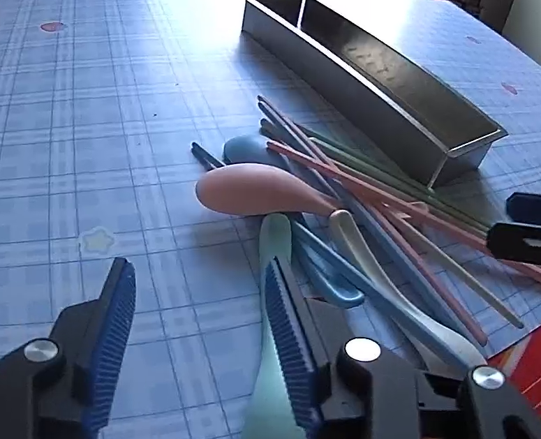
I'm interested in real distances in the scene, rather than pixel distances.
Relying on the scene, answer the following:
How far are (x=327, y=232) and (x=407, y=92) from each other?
20.8 cm

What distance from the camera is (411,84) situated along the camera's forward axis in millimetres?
375

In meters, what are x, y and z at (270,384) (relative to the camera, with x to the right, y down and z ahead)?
(0.002, 0.070, 0.174)

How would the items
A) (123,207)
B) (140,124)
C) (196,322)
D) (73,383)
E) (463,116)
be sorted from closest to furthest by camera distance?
(73,383), (196,322), (123,207), (140,124), (463,116)

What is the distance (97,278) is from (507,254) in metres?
0.203

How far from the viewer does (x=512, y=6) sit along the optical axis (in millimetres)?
1666

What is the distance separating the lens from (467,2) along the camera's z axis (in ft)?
4.142

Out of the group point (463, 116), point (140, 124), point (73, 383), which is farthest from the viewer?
point (463, 116)

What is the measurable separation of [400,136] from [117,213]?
204 mm

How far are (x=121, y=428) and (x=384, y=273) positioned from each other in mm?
156

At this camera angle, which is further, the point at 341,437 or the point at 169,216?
the point at 169,216

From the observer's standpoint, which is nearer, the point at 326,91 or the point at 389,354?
the point at 389,354

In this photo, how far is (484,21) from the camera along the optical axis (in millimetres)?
1839

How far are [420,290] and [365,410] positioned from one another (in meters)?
0.180

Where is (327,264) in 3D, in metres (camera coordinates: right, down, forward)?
(0.030, 0.024, 0.227)

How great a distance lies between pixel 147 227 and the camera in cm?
23.0

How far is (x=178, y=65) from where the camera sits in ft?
1.163

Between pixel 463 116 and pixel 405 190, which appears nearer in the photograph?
pixel 405 190

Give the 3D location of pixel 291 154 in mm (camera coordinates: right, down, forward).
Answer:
(13, -39, 261)

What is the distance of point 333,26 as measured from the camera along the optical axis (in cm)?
43.3

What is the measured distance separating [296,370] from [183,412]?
4.10 inches

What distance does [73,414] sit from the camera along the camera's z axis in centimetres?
6.4

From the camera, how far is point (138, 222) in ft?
0.755
